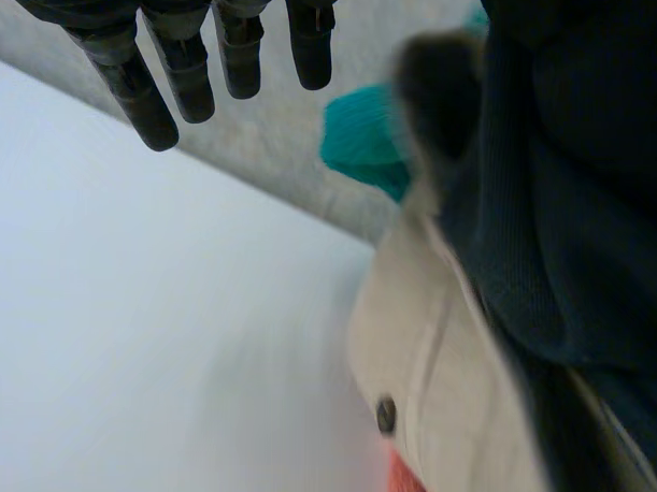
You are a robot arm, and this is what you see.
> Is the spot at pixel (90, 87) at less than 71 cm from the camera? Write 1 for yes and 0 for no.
1
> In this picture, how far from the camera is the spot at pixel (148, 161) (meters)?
0.456 m
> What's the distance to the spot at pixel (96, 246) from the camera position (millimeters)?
390 mm
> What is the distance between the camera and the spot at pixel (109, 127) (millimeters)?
459 mm
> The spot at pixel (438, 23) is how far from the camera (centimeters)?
42.1 cm
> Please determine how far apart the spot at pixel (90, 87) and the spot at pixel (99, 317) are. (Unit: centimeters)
26.7 cm
